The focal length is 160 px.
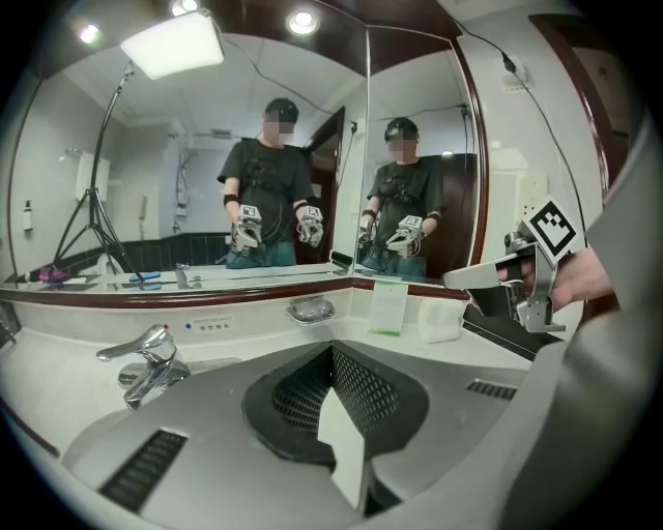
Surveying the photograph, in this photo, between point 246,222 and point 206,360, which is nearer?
point 206,360

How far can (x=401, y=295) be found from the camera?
1.283 feet

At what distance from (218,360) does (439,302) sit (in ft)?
1.831

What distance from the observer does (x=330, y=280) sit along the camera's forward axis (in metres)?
0.411

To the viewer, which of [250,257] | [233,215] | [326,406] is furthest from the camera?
[250,257]

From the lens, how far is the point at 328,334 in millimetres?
389

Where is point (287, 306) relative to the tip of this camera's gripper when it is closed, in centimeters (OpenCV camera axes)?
(-10.0, 5.0, 24.1)

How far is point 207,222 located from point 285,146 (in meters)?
1.857

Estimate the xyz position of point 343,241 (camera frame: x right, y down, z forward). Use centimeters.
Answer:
(10.3, -13.3, 96.0)

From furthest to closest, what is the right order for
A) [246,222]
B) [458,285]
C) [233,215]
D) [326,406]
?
[233,215]
[246,222]
[326,406]
[458,285]

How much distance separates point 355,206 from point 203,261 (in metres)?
2.392

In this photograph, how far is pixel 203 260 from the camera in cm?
202.4

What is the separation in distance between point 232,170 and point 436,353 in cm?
112.3

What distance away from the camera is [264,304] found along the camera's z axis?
334 millimetres

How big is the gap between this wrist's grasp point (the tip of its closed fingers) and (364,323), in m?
0.372

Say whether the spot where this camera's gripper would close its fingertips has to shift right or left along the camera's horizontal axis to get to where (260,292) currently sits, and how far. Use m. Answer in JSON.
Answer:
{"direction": "left", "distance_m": 0.154}

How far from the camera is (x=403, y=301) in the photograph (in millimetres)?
388

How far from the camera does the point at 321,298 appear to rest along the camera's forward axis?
15.65 inches

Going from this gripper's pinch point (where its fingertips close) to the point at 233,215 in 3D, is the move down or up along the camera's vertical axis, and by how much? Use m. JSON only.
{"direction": "up", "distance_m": 0.281}

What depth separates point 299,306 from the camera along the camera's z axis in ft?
1.157

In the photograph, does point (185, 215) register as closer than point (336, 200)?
No

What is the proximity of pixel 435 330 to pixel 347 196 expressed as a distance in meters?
0.813

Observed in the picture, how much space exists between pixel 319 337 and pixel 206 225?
94.98 inches

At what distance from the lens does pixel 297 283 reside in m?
0.370

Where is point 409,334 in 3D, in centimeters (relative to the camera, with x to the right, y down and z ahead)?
(23.5, 20.4, 38.8)

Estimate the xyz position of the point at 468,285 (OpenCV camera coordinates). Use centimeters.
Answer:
(17.2, 2.7, 15.0)
